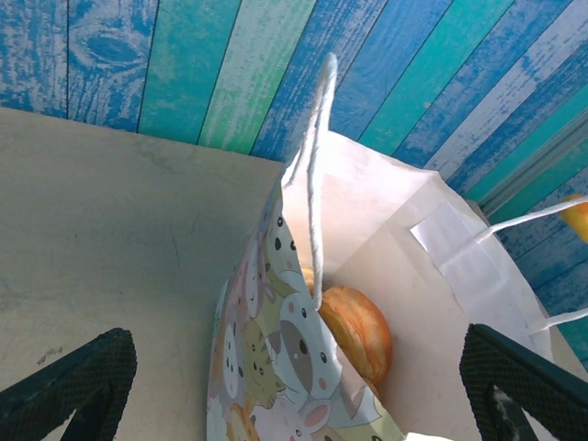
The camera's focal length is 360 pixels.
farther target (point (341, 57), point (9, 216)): point (341, 57)
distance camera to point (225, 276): 45.9 cm
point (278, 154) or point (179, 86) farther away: point (278, 154)
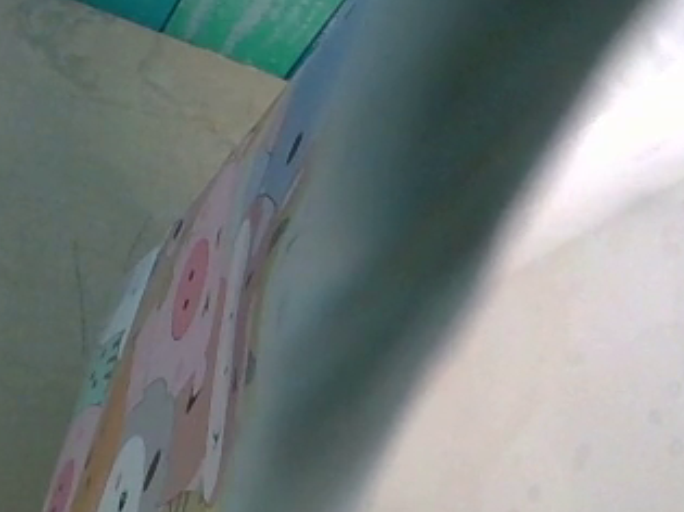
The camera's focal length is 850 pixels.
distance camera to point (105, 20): 51.5 cm
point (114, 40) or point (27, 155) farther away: point (114, 40)
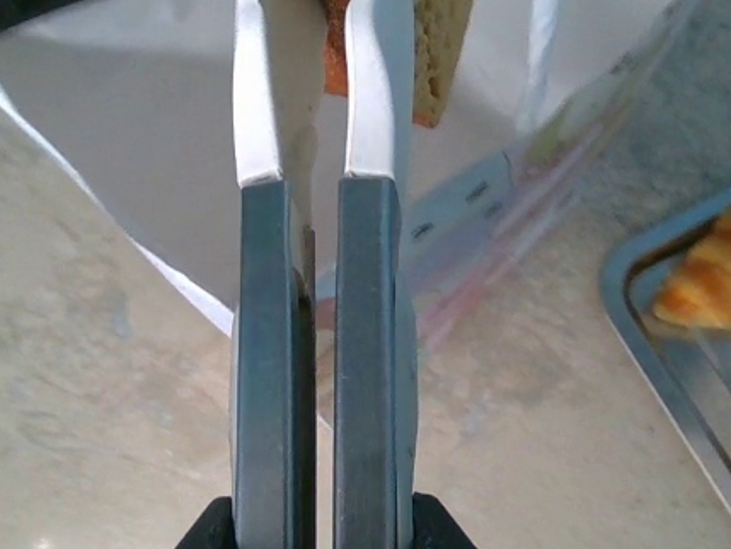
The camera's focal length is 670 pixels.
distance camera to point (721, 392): 39.2 cm
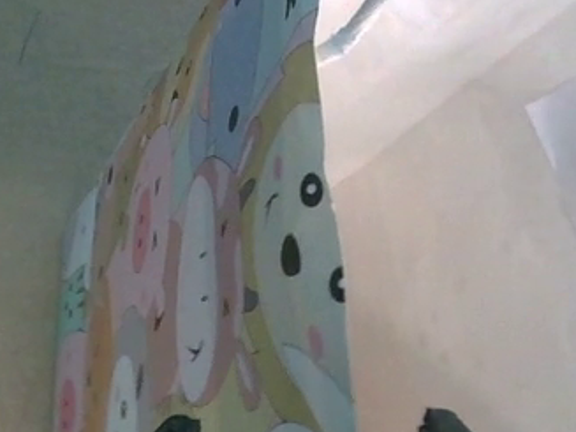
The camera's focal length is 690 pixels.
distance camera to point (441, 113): 26.0 cm
